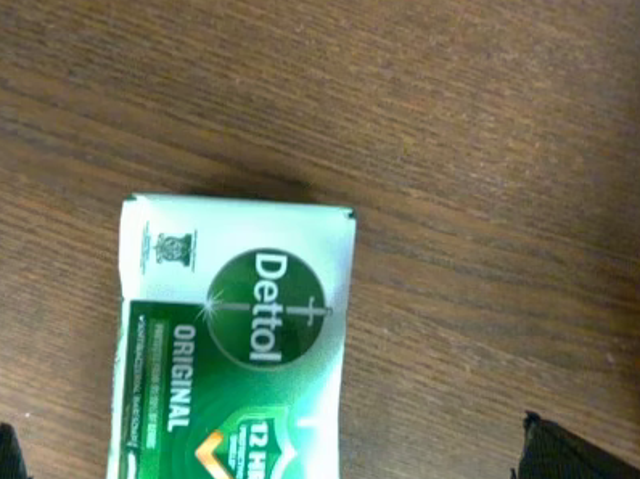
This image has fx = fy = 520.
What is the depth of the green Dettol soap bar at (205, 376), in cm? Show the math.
Physical size ≈ 5.1 cm
Endpoints: (114, 372), (338, 383)
Size in pixels = sqrt((338 - 114)^2 + (383 - 372)^2) = 224 px
Distance = focal length * physical size / size in pixels = 520 * 5.1 / 224 = 11.8 cm
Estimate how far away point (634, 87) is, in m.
0.163
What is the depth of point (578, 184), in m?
0.160
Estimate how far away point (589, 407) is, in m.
0.158
